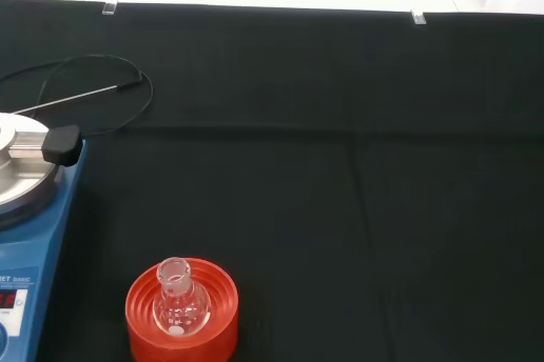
[request] What width must the gripper clear to close on the flask?
[reply] 4.5 cm
[request] Let me know the depth of the flask.
[reply] 52.9 cm
[request] Find the depth of the stand.
[reply] 52.2 cm
